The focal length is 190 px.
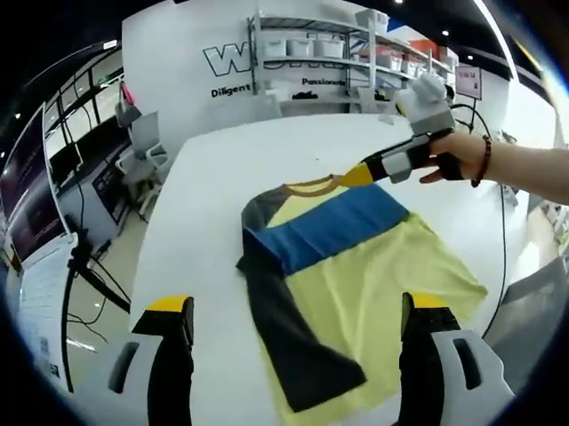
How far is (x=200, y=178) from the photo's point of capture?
507 millimetres

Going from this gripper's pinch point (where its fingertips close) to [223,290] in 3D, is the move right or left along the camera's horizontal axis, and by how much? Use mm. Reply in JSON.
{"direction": "left", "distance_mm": 95}

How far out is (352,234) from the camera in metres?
0.312

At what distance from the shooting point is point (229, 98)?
208.2 cm

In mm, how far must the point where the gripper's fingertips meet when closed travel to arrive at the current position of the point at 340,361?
139

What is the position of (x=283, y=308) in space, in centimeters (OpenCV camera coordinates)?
(-0.8, 12.0, 21.6)

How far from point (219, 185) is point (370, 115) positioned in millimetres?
1121

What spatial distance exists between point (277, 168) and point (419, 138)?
393 mm

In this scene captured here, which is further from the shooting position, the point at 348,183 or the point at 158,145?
the point at 158,145

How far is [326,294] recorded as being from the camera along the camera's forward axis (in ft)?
0.782

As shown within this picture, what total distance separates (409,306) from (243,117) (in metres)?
1.210

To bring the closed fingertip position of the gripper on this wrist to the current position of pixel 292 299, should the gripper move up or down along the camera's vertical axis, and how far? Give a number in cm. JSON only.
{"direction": "down", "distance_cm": 6.3}

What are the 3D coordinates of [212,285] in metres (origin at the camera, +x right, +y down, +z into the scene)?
(-0.119, 0.111, 0.259)

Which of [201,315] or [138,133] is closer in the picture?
[201,315]

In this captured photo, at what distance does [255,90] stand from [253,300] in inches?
103.17

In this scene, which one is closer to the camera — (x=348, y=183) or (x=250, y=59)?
(x=348, y=183)

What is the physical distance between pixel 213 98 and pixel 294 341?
2648 millimetres

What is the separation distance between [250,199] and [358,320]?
0.324 metres

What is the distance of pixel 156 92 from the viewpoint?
1.548m

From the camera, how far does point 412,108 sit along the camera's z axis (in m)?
0.160

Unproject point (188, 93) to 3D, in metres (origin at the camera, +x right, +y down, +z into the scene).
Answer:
(-1.286, -1.536, 1.807)

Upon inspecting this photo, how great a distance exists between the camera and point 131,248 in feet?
3.919

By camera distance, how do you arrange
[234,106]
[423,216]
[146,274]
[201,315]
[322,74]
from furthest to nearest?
[322,74] → [234,106] → [423,216] → [146,274] → [201,315]

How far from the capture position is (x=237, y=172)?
514 mm

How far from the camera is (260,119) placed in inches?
42.60

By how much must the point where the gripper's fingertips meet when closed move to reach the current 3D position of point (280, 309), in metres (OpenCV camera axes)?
(-0.008, 0.071, 0.092)

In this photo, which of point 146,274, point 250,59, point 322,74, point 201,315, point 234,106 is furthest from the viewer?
point 322,74
